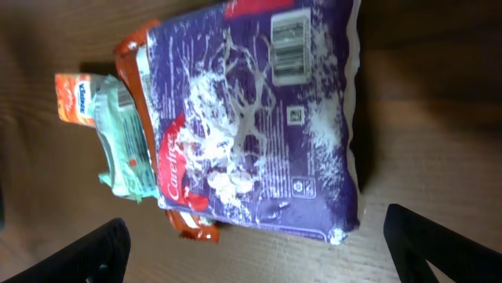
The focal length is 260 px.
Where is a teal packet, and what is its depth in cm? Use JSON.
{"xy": [129, 178], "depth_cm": 21.0}
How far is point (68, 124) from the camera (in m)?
0.321
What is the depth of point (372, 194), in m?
0.155
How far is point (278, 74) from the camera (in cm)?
11.4
